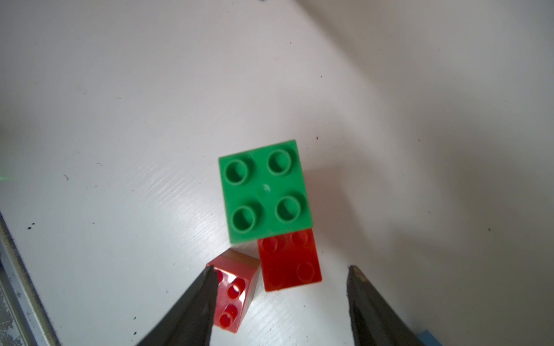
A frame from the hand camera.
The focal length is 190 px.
Input: the depth at the green brick, in centimeters?
Output: Around 8cm.
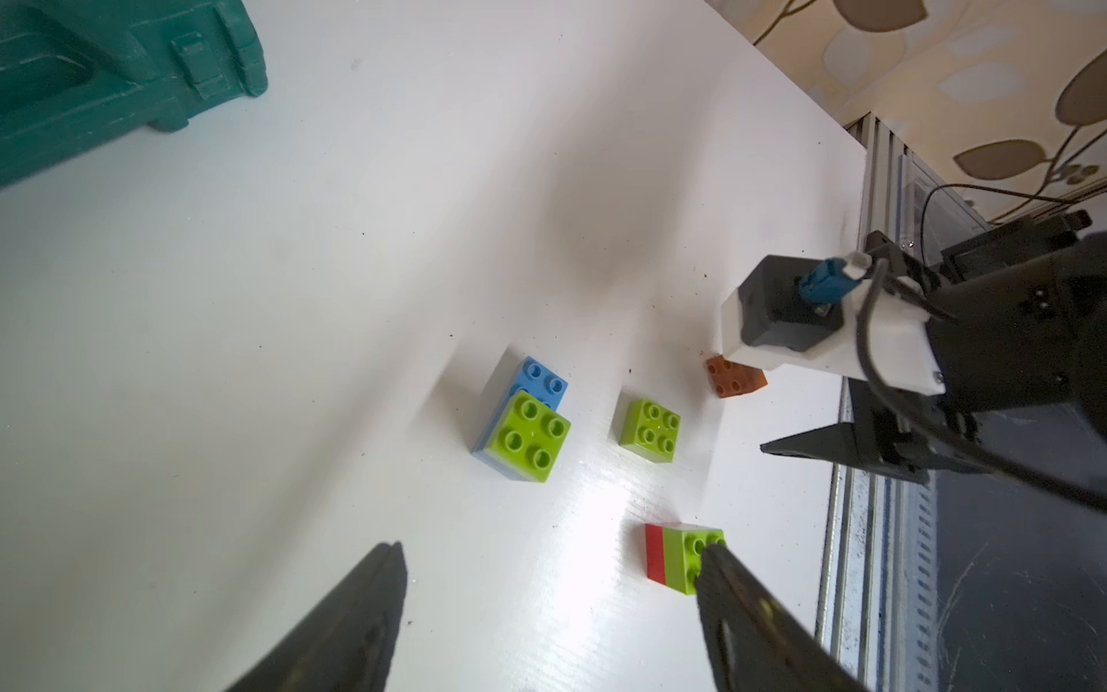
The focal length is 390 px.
Input: the depth at the lime square brick at (651, 426), in centimeters?
Output: Around 26cm.
